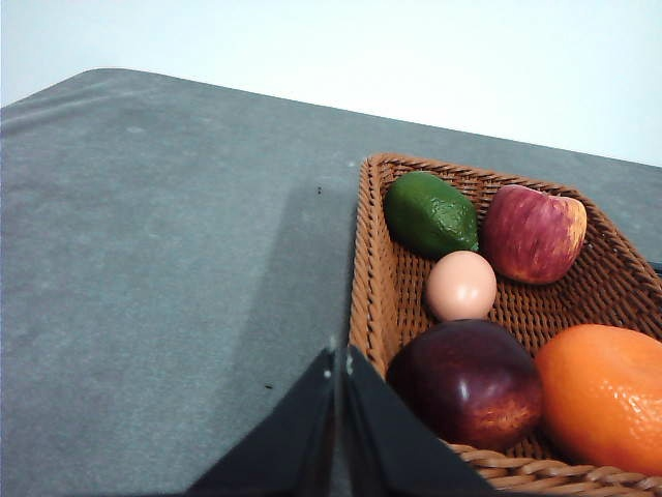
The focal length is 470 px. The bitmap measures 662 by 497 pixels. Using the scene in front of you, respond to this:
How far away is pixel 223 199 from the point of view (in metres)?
0.424

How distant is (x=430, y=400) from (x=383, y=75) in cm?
57.9

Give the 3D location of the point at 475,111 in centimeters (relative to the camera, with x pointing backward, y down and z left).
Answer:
(-70.7, -20.5, -19.6)

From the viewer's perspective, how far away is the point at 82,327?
0.272m

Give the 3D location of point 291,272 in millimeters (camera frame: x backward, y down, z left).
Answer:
(-349, 19, 40)

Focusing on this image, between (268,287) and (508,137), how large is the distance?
53.9 cm

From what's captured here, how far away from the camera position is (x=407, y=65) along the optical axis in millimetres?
675

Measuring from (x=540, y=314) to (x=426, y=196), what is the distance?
0.118 metres

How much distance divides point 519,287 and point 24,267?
0.348 metres

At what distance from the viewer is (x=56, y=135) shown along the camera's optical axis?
474 millimetres

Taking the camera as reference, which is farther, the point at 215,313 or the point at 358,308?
the point at 215,313

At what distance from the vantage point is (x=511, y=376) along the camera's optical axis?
0.201m

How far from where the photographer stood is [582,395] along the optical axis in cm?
21.2

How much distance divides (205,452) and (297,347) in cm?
8.3

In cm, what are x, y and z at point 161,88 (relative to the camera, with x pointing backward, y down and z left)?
(-65.4, -22.0, 25.3)

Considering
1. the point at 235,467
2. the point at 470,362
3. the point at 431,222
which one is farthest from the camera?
the point at 431,222

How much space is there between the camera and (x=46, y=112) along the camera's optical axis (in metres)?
0.517

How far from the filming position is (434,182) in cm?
36.5

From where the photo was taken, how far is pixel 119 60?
2.280ft

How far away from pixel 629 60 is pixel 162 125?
0.625 metres

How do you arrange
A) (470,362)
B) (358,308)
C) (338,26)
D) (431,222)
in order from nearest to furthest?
(470,362), (358,308), (431,222), (338,26)

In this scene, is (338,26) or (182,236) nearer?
(182,236)

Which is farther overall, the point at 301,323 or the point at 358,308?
the point at 301,323
